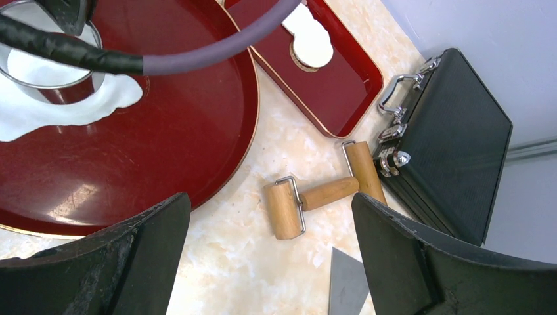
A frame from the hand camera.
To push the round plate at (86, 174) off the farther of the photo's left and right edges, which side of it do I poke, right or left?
left
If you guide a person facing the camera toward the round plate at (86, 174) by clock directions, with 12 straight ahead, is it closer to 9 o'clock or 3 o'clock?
3 o'clock
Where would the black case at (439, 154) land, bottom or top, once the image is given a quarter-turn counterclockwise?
top
